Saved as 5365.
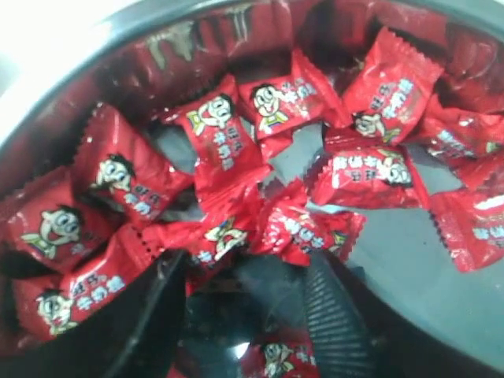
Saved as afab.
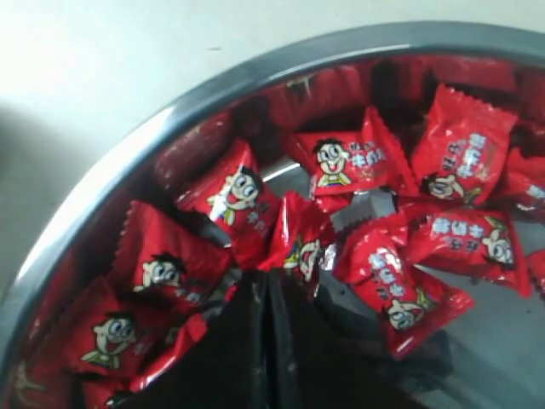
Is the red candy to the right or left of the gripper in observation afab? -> right
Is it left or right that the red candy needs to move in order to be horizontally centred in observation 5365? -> left
